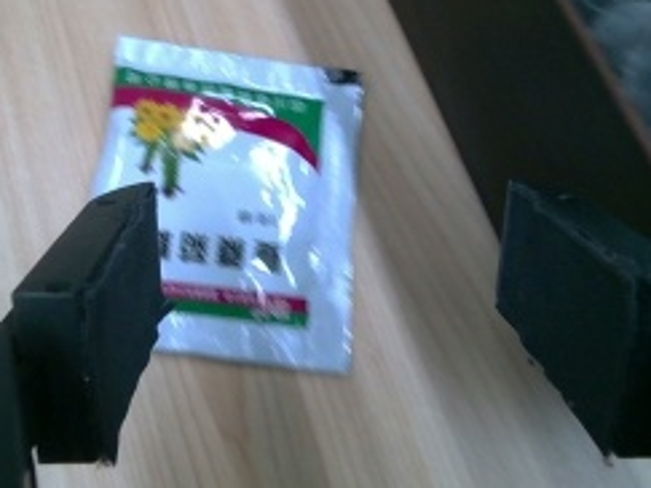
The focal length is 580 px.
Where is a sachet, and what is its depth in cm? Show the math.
Pixel: (231, 202)
Edges: (211, 359), (248, 58)
Size in pixels = sqrt((248 - 211)**2 + (359 - 58)**2) = 303 px
Actual size ~ 8.4 cm
Depth = focal length * actual size / size in pixels = 580 * 8.4 / 303 = 16.1 cm
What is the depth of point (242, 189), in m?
0.155
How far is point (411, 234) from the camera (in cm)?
15.6
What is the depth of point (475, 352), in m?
0.146
